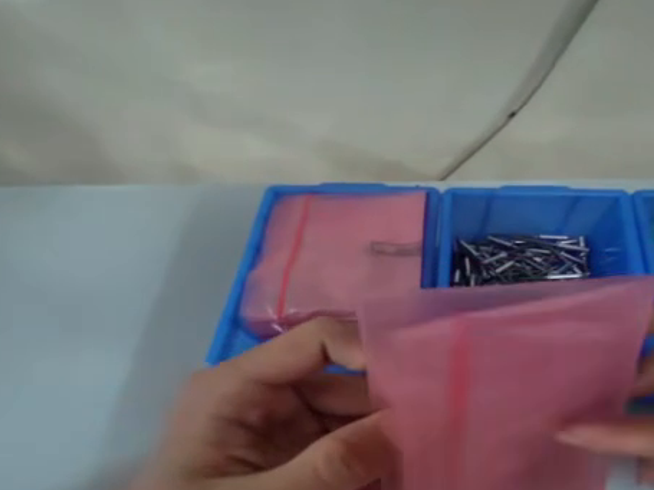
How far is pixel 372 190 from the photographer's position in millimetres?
268

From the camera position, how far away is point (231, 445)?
0.396 feet

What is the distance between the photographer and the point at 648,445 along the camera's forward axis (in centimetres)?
9.5

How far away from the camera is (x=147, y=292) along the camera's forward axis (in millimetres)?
300

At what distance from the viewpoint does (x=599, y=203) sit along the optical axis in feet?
0.806

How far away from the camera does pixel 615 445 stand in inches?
3.92

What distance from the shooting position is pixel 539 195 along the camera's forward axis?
0.821 ft

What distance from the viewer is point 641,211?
227 mm

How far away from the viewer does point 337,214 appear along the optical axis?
0.257 metres

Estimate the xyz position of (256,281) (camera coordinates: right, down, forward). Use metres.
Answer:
(-0.033, 0.023, 0.224)
